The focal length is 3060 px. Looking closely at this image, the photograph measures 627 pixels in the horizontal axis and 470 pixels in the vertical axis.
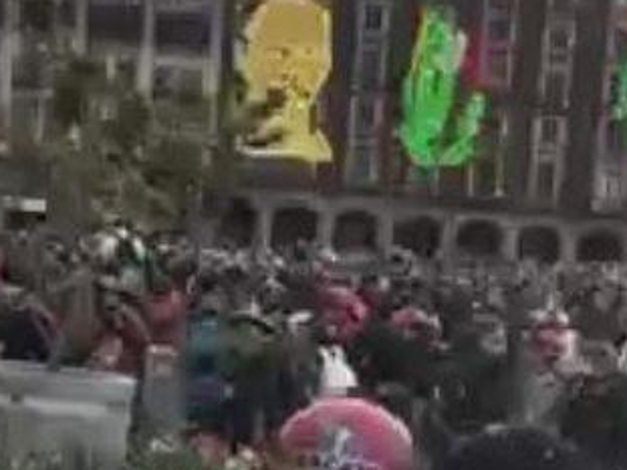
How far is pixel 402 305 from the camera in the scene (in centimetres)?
2438

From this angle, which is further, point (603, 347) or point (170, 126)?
point (170, 126)

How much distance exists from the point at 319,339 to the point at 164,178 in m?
34.6

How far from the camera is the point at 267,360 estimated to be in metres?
19.5

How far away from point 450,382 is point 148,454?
8.40 metres

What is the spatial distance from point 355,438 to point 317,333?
58.5 feet

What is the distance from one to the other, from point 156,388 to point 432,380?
11.1ft

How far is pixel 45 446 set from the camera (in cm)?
1122

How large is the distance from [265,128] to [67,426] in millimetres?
68202

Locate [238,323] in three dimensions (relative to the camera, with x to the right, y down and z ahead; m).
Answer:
(-0.51, 0.60, 20.71)

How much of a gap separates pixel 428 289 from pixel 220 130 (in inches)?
1783

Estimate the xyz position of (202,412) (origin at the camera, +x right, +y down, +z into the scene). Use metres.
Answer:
(-0.73, 1.16, 20.05)

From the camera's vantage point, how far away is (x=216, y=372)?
2051 centimetres

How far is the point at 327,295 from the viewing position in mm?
24353

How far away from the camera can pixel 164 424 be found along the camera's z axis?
14.1m

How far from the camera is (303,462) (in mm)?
3624

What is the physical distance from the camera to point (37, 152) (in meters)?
61.7

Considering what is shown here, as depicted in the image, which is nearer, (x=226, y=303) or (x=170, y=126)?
(x=226, y=303)

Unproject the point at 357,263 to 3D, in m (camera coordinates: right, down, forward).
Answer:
(0.69, 0.44, 47.34)

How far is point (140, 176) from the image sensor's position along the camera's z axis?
46639 mm
